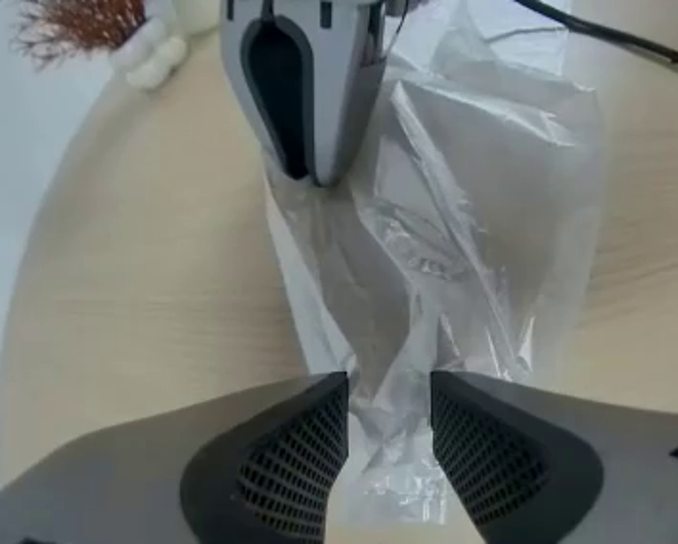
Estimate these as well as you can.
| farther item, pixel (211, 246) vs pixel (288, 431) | pixel (211, 246) |
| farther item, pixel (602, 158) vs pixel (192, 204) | pixel (192, 204) |
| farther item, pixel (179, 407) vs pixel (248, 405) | pixel (179, 407) |
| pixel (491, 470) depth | 6.5 cm |
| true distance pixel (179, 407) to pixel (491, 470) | 16.9 cm |
